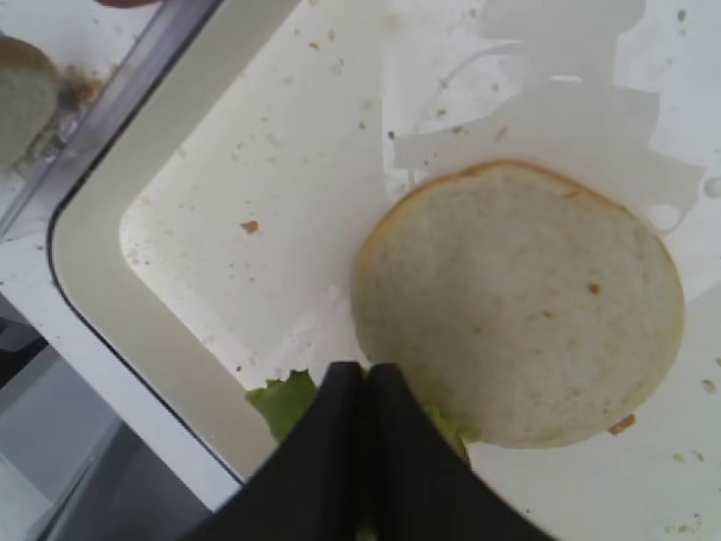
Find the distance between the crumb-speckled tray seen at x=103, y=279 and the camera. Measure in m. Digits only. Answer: 0.22
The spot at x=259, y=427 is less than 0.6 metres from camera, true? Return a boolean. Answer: True
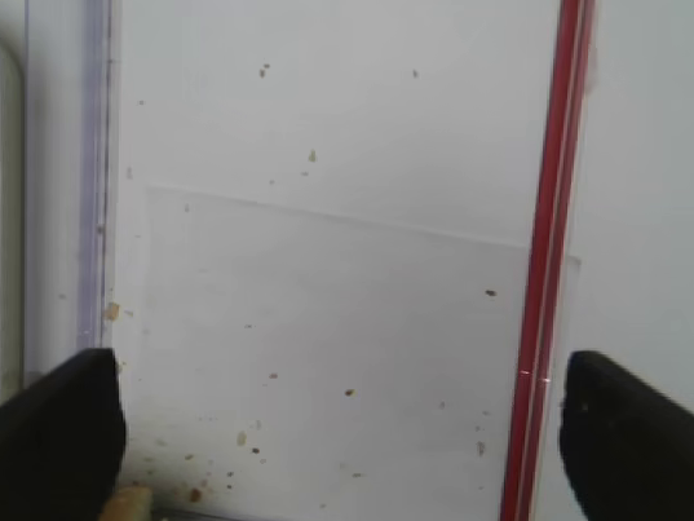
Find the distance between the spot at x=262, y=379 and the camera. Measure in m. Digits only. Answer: 0.24
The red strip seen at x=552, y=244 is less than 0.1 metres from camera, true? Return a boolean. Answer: False
